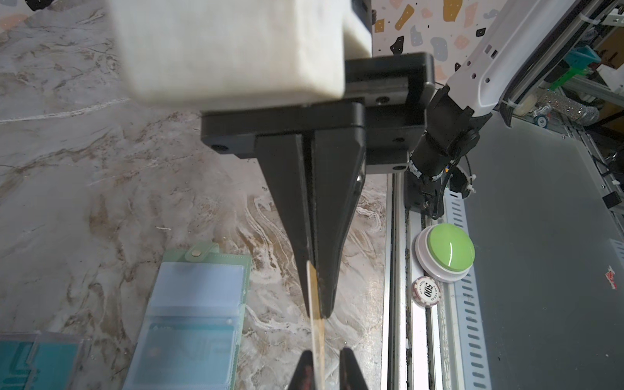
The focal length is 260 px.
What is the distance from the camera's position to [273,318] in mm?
310

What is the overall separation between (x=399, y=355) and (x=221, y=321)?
0.220 meters

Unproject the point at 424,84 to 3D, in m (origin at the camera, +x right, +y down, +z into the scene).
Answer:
(0.046, -0.042, 0.107)

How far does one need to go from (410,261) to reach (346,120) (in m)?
0.336

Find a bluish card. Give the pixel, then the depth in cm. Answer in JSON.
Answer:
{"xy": [185, 349], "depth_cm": 27.0}

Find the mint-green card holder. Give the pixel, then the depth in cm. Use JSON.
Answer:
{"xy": [185, 327], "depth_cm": 28.2}

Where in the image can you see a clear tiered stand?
[13, 375]

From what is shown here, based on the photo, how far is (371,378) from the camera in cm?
29.0

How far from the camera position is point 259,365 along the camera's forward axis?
0.918ft

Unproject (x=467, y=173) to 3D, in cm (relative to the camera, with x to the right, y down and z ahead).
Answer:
(32.0, -3.9, 52.3)

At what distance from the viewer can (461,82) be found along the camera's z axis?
14.30 inches

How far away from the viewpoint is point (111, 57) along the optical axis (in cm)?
51.8

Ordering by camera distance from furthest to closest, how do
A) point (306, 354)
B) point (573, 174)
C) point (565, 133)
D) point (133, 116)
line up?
point (565, 133), point (573, 174), point (133, 116), point (306, 354)

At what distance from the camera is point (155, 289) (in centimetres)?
29.8

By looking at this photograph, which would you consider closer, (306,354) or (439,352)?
(306,354)

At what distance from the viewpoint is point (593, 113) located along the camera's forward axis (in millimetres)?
743

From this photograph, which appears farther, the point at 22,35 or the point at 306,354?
the point at 22,35

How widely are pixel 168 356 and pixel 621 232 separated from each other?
854mm

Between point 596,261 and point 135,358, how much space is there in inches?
29.36

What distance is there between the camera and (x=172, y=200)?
0.375m
